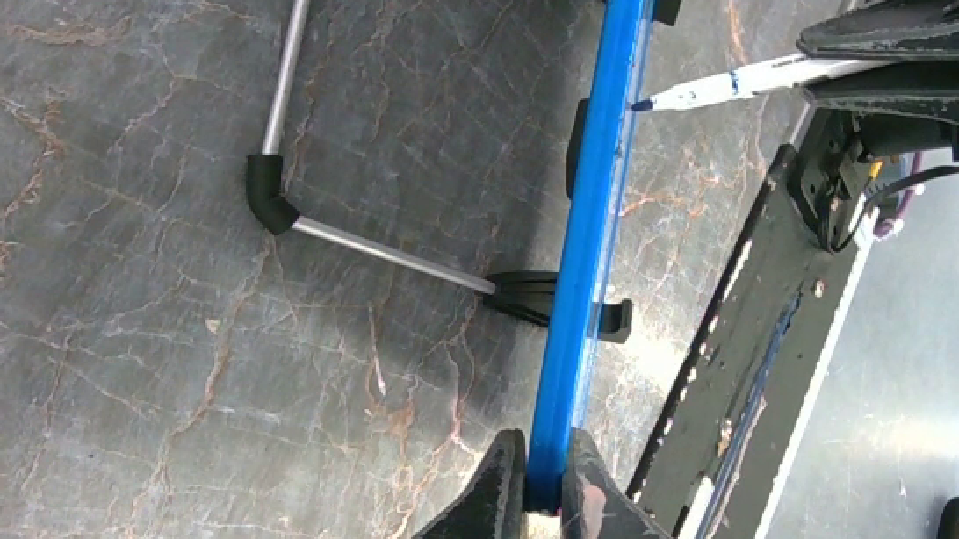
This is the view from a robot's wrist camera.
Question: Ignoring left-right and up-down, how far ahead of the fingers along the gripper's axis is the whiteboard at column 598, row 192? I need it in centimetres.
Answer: 1.2 cm

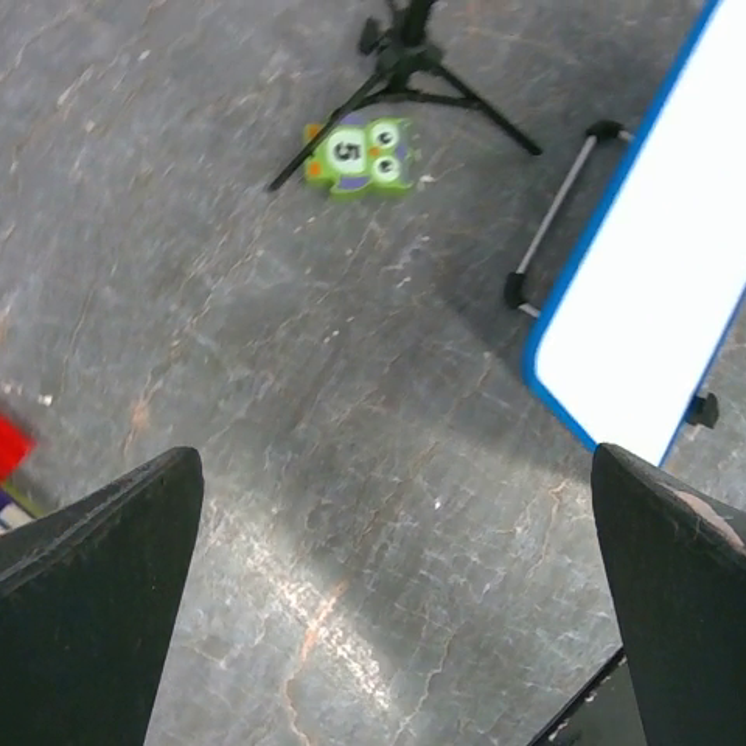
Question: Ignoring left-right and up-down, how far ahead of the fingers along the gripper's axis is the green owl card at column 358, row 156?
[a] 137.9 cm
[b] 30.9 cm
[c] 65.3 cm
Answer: [b]

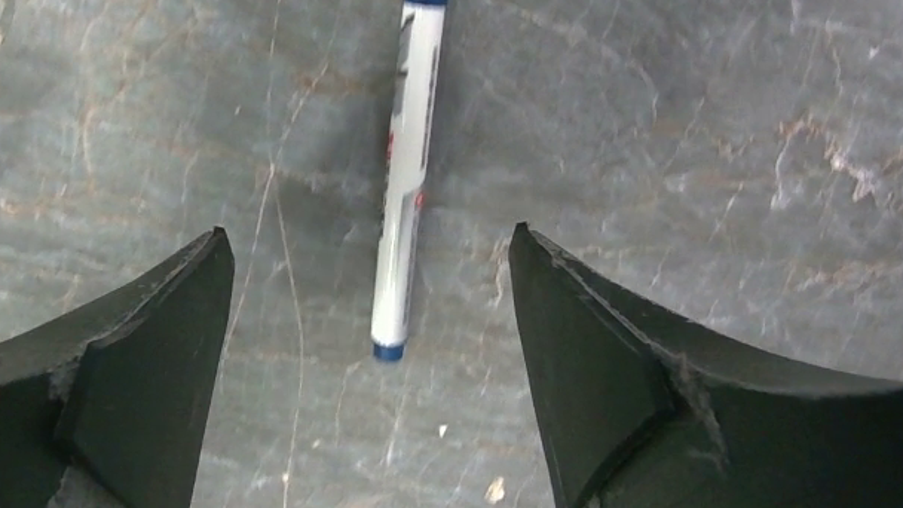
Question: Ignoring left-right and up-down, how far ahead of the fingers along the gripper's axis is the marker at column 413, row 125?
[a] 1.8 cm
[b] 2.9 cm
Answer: [b]

